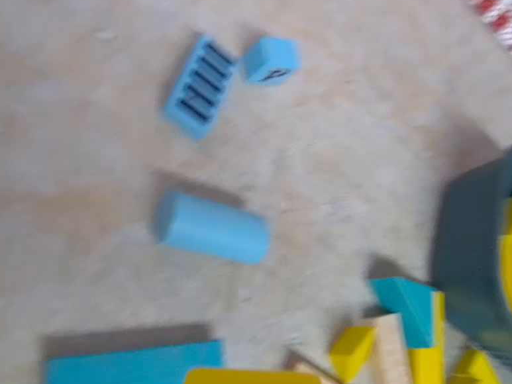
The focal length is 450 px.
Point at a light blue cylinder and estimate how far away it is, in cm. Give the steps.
Position in the image: (196, 224)
Edges: (205, 253), (219, 204)
Apparent size = √((219 - 205)² + (253 - 204)²) = 51 px
Physical size ≈ 2.6 cm
Depth = focal length · physical size / apparent size = 450 · 2.6 / 51 = 22.9 cm
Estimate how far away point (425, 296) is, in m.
0.32
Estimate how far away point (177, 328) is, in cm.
24.8
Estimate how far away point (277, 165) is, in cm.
31.0
